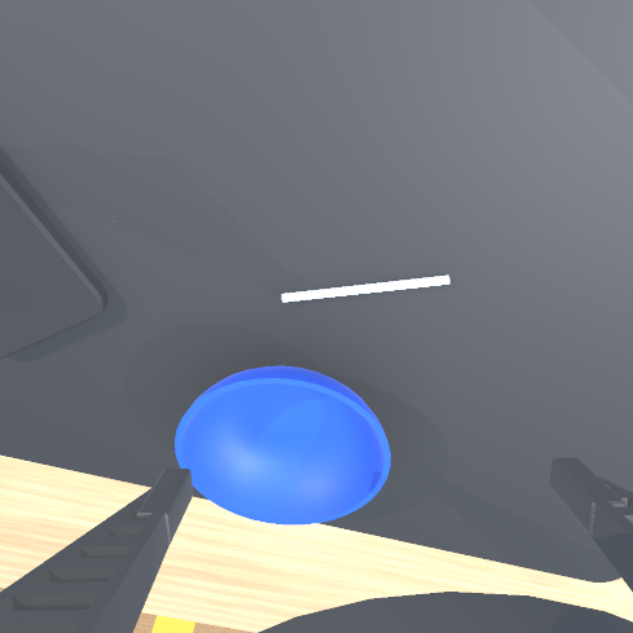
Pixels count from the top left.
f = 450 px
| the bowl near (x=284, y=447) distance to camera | 23.7 centimeters |
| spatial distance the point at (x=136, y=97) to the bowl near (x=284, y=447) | 17.2 centimeters |
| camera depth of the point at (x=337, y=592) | 32.3 centimeters |
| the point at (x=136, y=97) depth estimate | 15.3 centimeters |
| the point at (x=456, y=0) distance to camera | 13.4 centimeters |
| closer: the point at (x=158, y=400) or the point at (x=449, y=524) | The point at (x=158, y=400) |
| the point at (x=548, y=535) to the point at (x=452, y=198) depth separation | 10.6 centimeters |
